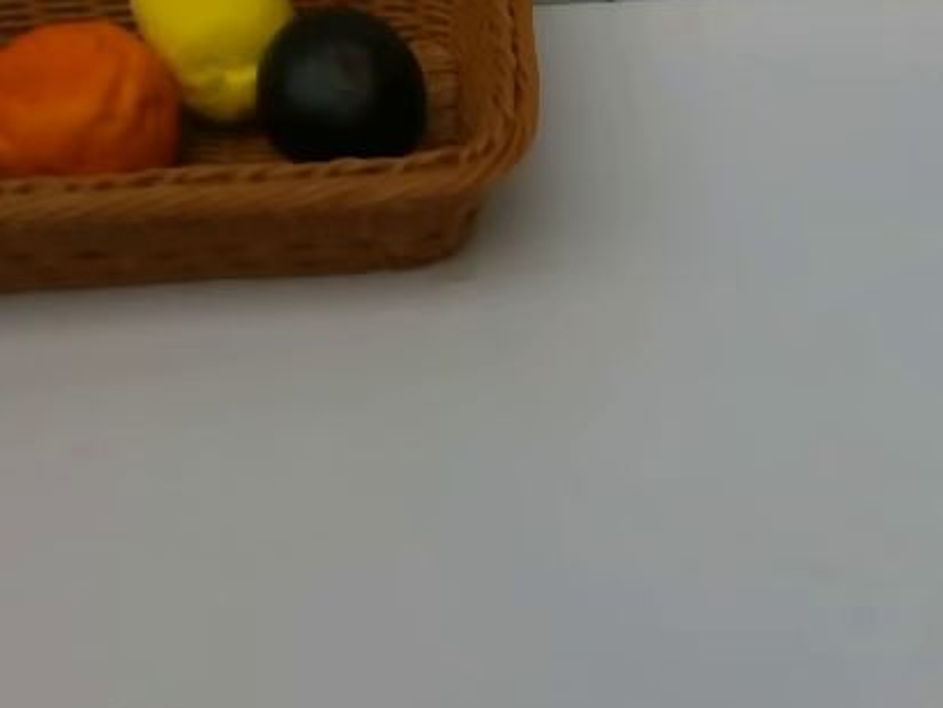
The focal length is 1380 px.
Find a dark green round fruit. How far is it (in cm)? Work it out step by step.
Pixel: (342, 86)
Endpoints: (259, 85), (423, 85)
Apparent size = 423 - 259 = 164 px
Real size ≈ 6.0 cm
Distance from the camera = focal length * real size / apparent size = 1380 * 6.0 / 164 = 50.5 cm
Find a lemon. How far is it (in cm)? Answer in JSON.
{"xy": [213, 5], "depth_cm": 53.0}
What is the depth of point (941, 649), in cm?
41.9
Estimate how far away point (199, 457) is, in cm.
47.1
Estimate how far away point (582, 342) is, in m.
0.506
